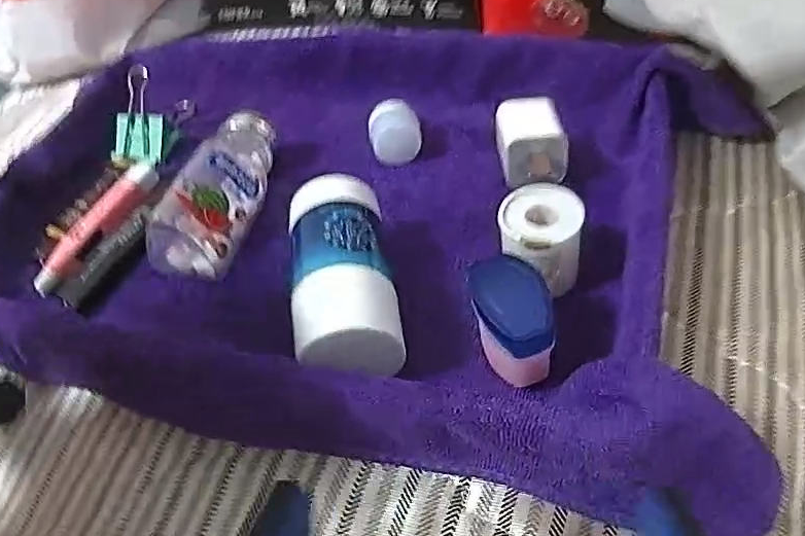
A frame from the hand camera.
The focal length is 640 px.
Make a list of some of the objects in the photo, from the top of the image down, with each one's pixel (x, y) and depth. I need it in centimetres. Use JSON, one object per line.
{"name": "white bottle", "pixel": [394, 129], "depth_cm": 27.4}
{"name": "small white box", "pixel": [532, 142], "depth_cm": 25.2}
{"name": "pink marker", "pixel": [117, 204], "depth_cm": 27.8}
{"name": "white tape roll", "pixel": [539, 224], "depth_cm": 22.0}
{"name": "clear plastic bottle", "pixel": [199, 226], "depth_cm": 23.8}
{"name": "black marker", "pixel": [117, 248], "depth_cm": 25.8}
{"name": "blue and pink container", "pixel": [513, 305], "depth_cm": 19.1}
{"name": "white bottle", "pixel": [346, 314], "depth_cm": 19.1}

